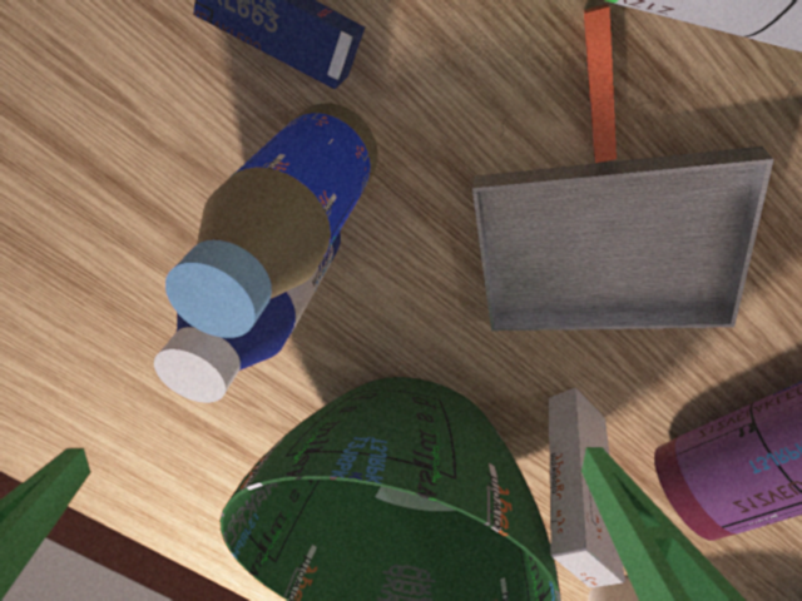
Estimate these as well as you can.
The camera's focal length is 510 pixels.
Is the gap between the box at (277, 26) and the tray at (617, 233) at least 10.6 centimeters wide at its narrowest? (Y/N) N
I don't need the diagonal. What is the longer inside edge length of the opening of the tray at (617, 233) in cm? 11.7 centimeters
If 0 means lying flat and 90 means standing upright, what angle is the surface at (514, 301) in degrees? 0 deg
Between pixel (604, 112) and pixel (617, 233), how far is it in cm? 6.3 centimeters
